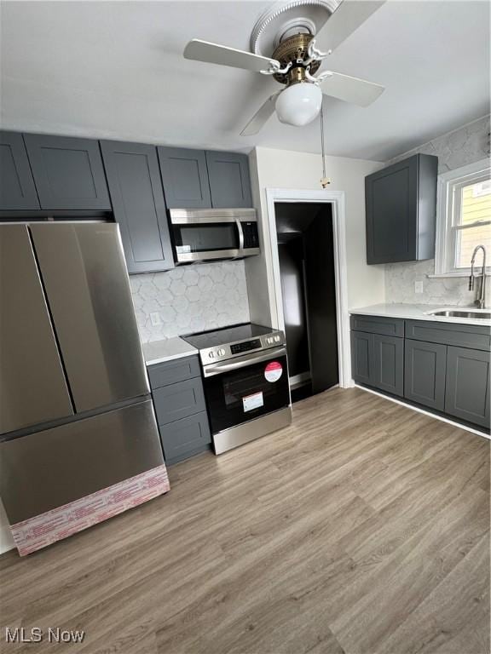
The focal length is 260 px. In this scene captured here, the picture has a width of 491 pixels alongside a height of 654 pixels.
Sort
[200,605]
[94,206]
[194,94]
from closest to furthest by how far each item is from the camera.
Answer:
1. [200,605]
2. [194,94]
3. [94,206]

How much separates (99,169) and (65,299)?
1004 millimetres

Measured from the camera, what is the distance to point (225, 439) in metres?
2.12

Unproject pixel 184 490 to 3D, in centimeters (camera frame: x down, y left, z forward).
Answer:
(115, 43, 182)

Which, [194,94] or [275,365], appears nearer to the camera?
[194,94]

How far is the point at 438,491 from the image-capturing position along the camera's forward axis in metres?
1.56

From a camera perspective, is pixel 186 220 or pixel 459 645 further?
pixel 186 220

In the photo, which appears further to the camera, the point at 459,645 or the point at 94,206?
the point at 94,206

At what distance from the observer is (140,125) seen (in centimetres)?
170

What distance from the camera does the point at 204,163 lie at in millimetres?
2105

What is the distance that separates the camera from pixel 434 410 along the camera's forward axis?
2256mm

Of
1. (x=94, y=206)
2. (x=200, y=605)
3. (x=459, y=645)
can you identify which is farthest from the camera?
(x=94, y=206)

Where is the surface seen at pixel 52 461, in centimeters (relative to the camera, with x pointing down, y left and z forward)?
(77, 109, 147)

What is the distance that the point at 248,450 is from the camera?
2139 millimetres

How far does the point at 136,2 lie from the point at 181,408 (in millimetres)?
2057

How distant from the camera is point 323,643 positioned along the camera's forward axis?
1.00 m

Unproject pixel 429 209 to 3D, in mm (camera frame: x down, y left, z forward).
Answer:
(-1086, -1689, 2387)

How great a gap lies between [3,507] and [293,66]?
2657 mm

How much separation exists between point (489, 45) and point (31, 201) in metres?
2.67

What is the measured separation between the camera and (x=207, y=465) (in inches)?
80.0

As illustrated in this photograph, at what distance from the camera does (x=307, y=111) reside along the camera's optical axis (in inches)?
42.8

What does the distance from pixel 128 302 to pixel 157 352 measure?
0.57 metres

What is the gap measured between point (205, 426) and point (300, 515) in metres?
0.90
